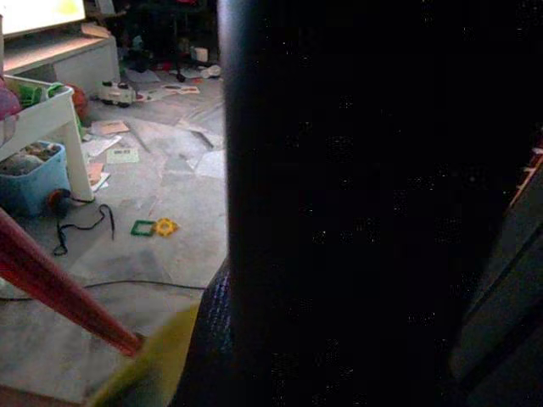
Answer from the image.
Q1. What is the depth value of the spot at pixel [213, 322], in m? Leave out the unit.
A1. 0.069

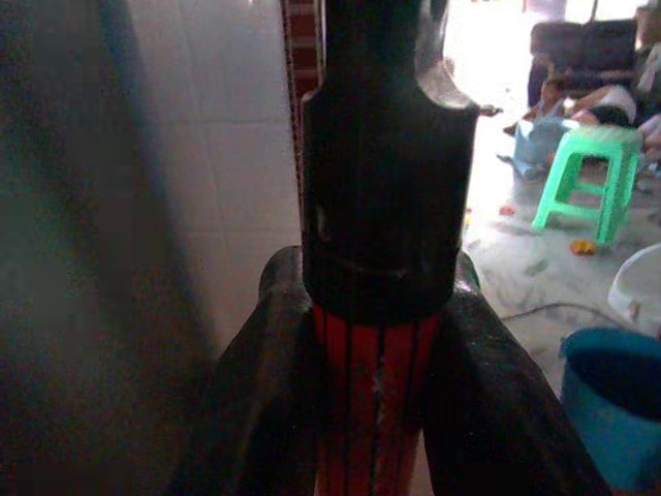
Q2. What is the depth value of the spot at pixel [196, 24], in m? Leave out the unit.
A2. 0.709

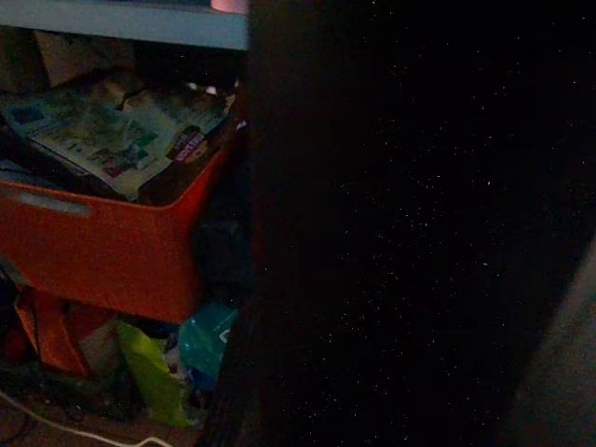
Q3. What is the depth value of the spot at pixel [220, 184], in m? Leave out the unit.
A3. 0.404

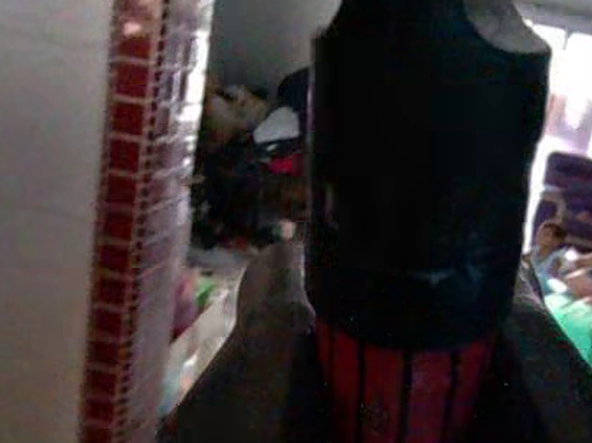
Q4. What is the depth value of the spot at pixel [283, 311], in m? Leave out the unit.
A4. 0.072

